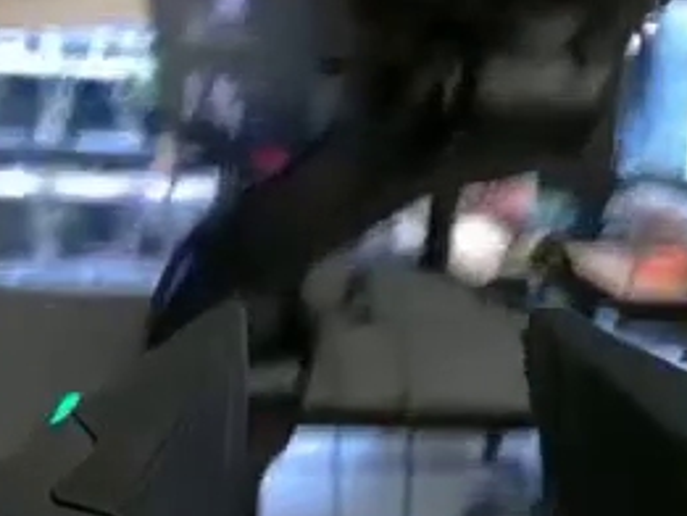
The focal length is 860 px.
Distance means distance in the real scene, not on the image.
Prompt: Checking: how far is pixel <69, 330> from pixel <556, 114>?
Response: approx. 105.0 centimeters

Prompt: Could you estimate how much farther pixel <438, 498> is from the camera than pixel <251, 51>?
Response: approx. 167.4 centimeters

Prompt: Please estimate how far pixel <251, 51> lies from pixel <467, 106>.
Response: approx. 80.9 centimeters

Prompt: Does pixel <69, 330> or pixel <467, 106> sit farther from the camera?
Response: pixel <69, 330>

